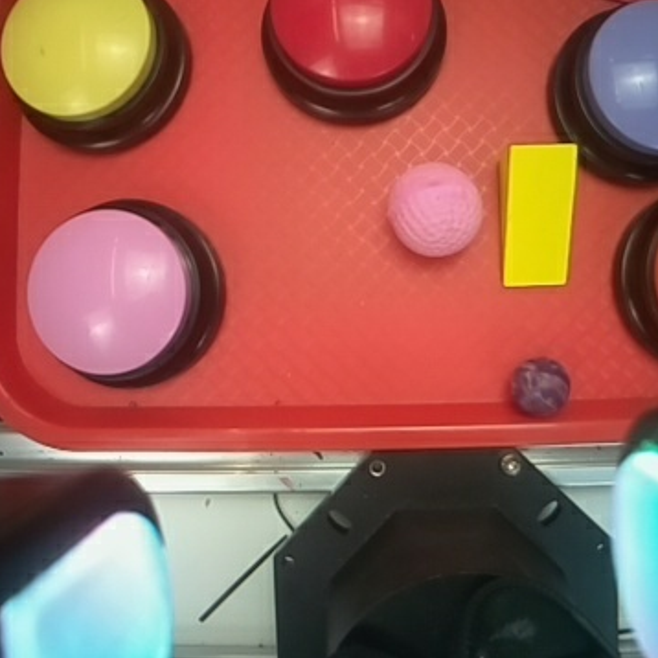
Check whether the dimpled pink ball measures more than 8 cm from side to side. Return a boolean.
False
What's the grasp width for the purple marble? I need it in cm.
2.6 cm.
What's the range from the camera to the dimpled pink ball? I need it in cm.
25.0 cm.
Measure how far the pink button at x=113, y=293 and the red tray at x=296, y=388 are from each other. I need it in cm.
8.9 cm.
How far from the yellow wedge at x=541, y=212 is the purple marble at x=541, y=385? I need it in cm.
7.6 cm.
